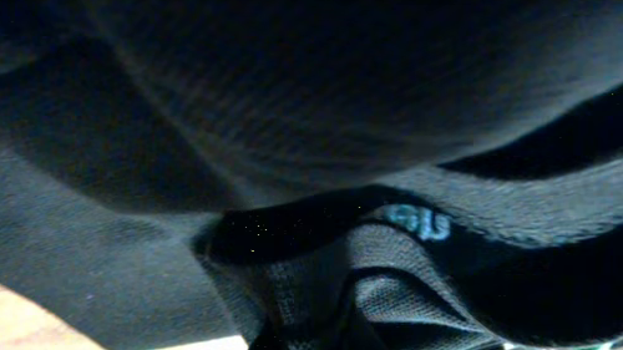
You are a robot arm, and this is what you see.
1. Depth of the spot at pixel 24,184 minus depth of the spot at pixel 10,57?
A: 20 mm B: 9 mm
A
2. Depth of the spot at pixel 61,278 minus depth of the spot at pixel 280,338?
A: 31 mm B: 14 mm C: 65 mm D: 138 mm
A
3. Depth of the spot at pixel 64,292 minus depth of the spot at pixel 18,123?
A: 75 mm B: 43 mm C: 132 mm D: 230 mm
B
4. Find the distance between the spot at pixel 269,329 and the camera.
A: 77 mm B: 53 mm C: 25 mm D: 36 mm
A
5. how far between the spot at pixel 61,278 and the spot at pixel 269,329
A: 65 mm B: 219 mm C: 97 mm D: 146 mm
A
